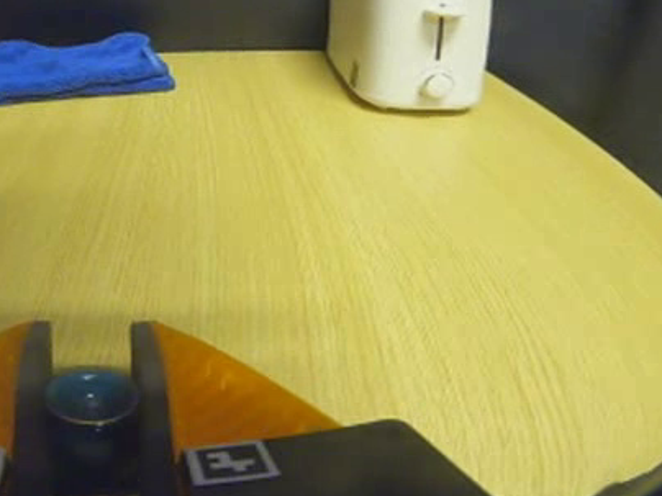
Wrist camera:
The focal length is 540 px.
Question: Could you estimate how far the teacup lid at (92, 400) is from the camera in m? A rough figure will do. Tell me briefly.
Answer: Estimated at 0.11 m.

Question: If you stretched a string from the teacup lid at (92, 400) straight to the surface at (94, 17), how long would it be in m? A rough figure will do. Tell me briefly.
Answer: Looks like 0.58 m.

Question: The surface at (146, 100) and the surface at (117, 49): distance in m? A rough figure will do. Tell me briefly.
Answer: Straight line: 0.13 m.

Question: From the viewpoint of this shot, is the surface at (279, 94) under 0.24 m away?
Answer: no

Question: Which has the larger distance to the camera, the surface at (489, 61) or the surface at (223, 35)? Tell me briefly.
Answer: The farther one is the surface at (489, 61).

Question: Estimate depth: the surface at (146, 100). Use m. A rough figure will do. Tell me briefly.
Answer: I'd say 0.48 m.

Question: How far is the surface at (279, 94) from the surface at (471, 128) in m? A rough figure will do. Tell me briefly.
Answer: That's roughly 0.20 m.

